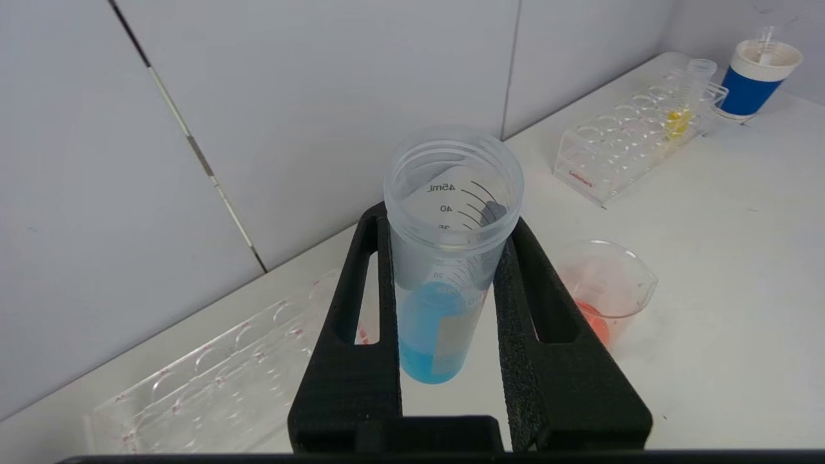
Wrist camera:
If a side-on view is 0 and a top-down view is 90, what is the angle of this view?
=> around 50 deg
